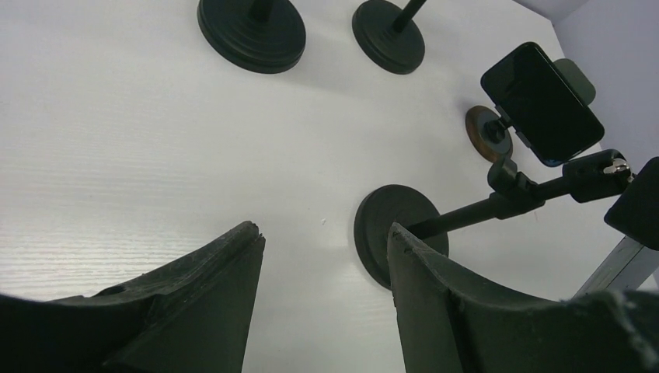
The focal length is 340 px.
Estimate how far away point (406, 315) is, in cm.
10.5
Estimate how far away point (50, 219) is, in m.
0.220
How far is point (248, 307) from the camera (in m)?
0.126
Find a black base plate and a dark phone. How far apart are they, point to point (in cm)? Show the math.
Black base plate: pixel (262, 46), depth ≈ 33.5 cm
Dark phone: pixel (524, 85), depth ≈ 41.3 cm
Difference across the image ≈ 30.8 cm
Depth difference = 41.3 - 33.5 = 7.8 cm
Straight-line distance = √(difference across the image² + depth difference²) = √(30.8² + 7.8²) = 31.8 cm
